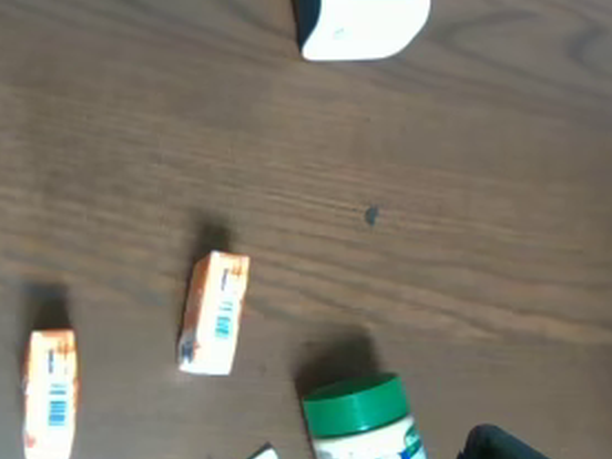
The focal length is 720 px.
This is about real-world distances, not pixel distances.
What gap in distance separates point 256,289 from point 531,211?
0.821 feet

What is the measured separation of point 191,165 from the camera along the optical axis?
1.686 feet

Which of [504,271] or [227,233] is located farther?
[504,271]

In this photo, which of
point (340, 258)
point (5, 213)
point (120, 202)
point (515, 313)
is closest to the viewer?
point (5, 213)

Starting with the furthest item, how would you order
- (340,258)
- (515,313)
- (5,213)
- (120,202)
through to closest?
(515,313) → (340,258) → (120,202) → (5,213)

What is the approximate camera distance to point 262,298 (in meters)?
0.517

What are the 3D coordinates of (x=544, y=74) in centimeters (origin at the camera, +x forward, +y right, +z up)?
(66.8, 20.0, 13.4)

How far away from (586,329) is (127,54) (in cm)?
42.3

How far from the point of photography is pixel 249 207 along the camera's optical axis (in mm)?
526

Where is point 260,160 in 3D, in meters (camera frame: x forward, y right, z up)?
(0.538, -0.036, 0.051)

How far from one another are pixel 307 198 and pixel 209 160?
7.9 cm

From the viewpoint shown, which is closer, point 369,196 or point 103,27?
point 103,27

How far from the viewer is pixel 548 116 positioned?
66.1cm

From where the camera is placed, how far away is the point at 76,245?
46.7cm

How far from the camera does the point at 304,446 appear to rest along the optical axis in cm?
51.0

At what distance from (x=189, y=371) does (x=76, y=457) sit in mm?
92

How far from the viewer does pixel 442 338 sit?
0.573 m

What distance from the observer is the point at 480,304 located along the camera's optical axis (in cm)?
59.3

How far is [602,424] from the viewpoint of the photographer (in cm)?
61.8

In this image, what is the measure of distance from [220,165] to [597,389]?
1.144 feet

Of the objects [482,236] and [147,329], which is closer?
[147,329]

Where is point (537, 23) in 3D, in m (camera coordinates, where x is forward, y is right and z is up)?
(0.677, 0.197, 0.182)

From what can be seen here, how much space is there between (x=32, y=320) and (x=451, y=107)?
1.229ft
